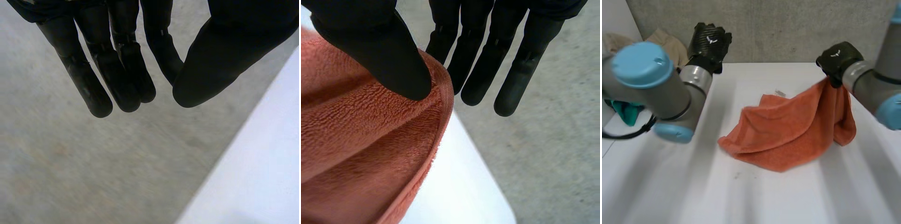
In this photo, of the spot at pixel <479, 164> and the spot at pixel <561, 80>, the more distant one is the spot at pixel <479, 164>.
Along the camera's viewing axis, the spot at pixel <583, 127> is 50.3 cm out.
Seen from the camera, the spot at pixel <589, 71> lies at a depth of 47.9 cm.
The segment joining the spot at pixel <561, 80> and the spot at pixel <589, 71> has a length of 6.7 cm.
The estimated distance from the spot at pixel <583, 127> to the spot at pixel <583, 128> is 0.4 cm.
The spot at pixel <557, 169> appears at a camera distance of 54.7 cm.
